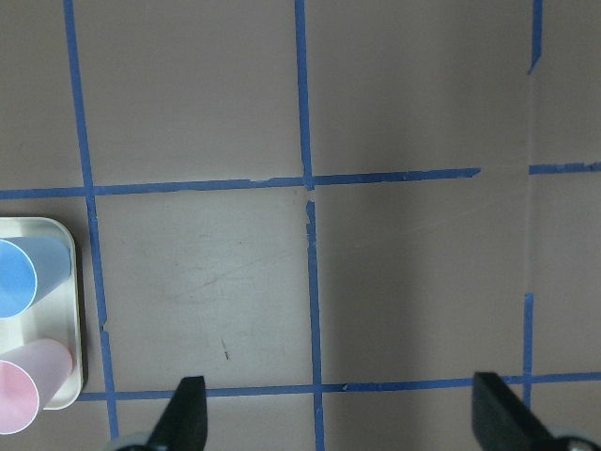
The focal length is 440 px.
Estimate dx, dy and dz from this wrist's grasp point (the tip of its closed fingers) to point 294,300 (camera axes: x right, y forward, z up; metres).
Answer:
(-0.022, 0.325, -0.024)

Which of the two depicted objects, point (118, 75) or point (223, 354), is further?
point (223, 354)

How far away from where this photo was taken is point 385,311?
48.6 cm

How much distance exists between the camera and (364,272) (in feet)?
1.575

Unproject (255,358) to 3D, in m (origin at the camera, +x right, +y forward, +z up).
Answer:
(-0.054, 0.495, -0.149)

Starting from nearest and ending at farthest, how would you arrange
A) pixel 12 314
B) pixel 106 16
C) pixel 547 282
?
pixel 12 314 → pixel 106 16 → pixel 547 282

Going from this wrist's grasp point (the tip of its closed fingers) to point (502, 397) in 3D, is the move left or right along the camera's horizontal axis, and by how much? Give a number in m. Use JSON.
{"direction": "right", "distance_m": 0.045}

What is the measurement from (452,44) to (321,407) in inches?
16.53

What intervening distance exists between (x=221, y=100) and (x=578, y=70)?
372 mm

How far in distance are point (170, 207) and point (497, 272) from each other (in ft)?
1.194

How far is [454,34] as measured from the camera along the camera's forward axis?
0.445m

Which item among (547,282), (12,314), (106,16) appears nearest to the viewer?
(12,314)

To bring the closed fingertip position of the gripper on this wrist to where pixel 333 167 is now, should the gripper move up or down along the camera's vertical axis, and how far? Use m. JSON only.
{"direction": "up", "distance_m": 0.121}

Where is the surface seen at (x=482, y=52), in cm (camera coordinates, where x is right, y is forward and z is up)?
(18.4, 44.7, 18.0)

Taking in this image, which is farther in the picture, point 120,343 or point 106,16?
point 120,343

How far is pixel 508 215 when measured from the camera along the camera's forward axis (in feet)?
1.541

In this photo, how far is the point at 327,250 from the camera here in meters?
0.477

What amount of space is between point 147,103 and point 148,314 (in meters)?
0.230

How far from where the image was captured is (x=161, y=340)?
493 mm

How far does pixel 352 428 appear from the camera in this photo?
1.659 ft

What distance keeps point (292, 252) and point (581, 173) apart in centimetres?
32.0

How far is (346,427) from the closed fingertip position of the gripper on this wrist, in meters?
0.389

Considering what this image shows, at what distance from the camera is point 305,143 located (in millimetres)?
461

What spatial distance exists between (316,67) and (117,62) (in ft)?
0.677

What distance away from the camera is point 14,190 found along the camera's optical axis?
1.543 feet

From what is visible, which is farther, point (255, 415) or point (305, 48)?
point (255, 415)

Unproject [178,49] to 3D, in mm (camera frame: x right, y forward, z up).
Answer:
(-128, 449, 184)
